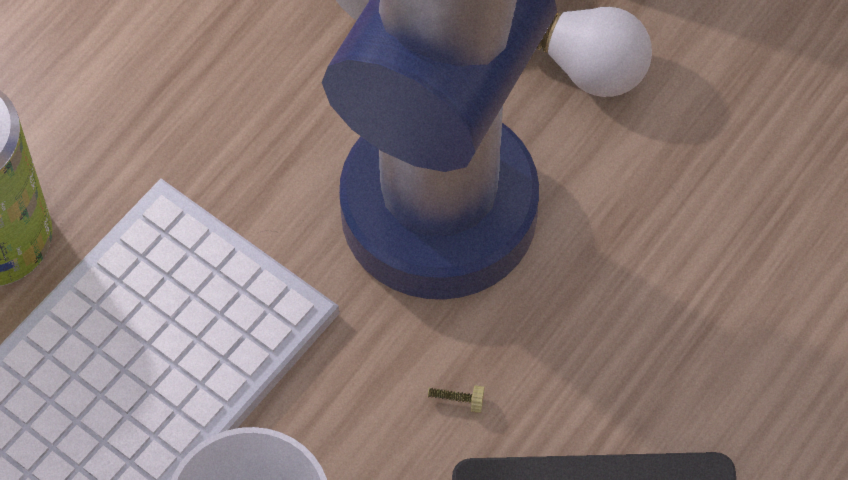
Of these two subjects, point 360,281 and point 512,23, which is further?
point 360,281

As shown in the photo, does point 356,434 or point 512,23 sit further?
point 356,434

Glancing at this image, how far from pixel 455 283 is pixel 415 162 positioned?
0.390 ft

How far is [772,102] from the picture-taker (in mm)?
1297

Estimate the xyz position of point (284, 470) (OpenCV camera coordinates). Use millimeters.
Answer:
(-71, 118, 1139)

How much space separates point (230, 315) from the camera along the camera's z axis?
121.5 cm

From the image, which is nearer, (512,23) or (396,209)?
(512,23)

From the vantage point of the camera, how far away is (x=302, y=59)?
4.301 feet

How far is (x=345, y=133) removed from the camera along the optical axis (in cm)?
128.8

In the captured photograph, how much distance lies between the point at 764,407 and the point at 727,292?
0.234ft

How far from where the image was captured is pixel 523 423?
3.947 feet

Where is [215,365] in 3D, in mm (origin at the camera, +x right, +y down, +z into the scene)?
(-113, 68, 1202)

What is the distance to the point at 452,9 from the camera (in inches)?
39.90

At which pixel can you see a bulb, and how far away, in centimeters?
(599, 49), 125.8 centimeters

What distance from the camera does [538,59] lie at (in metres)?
1.311

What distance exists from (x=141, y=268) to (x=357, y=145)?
138 mm

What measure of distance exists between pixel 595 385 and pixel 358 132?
205mm

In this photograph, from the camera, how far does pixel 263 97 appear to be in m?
1.299
